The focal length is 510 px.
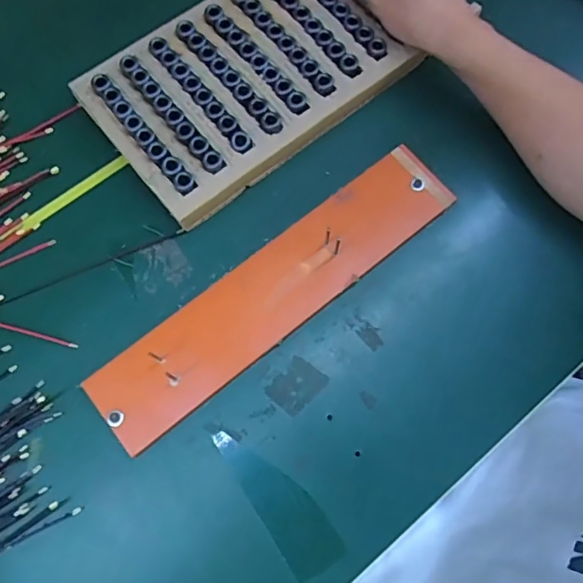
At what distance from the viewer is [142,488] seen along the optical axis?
1.263 feet

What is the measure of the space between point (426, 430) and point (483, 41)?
322 mm

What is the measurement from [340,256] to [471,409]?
165 millimetres

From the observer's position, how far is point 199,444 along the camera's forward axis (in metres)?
0.396

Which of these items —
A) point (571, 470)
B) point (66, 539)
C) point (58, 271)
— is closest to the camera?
point (571, 470)

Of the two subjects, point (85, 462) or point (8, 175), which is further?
point (8, 175)

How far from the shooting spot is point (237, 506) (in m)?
0.387

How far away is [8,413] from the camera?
39.7 centimetres

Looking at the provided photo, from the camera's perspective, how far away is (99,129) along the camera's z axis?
0.460 m

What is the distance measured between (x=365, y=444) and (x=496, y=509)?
0.105 meters

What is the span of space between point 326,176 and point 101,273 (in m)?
0.216

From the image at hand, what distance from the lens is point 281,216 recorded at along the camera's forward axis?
1.491 ft

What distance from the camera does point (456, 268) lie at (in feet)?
1.460

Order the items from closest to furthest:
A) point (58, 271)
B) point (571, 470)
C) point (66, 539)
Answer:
point (571, 470) → point (66, 539) → point (58, 271)

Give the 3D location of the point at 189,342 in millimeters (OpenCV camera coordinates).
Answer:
(-82, 41, 409)

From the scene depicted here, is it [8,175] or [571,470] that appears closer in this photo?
[571,470]

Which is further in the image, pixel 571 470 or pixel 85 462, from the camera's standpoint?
pixel 85 462

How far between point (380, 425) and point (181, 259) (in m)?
0.219

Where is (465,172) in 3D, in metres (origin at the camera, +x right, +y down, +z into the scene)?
(0.155, -0.106, 0.454)

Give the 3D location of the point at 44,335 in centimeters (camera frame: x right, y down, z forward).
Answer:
(-20.4, 3.6, 42.0)

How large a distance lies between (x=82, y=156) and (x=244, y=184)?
0.494 feet

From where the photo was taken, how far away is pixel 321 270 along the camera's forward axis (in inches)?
16.93

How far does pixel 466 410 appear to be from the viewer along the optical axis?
41.6cm
